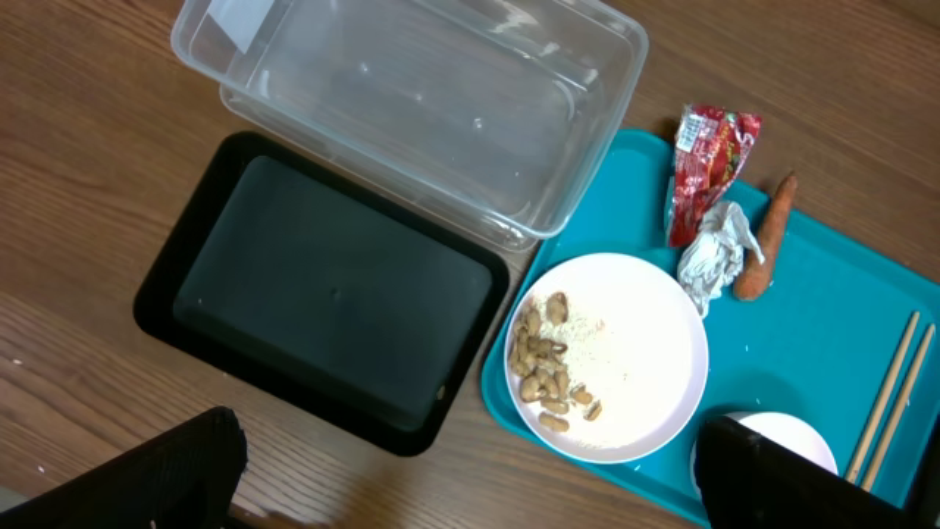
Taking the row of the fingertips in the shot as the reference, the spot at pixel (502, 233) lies above it.
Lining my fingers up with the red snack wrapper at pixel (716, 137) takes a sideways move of 220 mm right.
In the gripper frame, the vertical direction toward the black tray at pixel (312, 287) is down.
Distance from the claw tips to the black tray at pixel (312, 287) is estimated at 363 mm.
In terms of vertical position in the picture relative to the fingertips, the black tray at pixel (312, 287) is further up.
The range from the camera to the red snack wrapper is 426 mm.
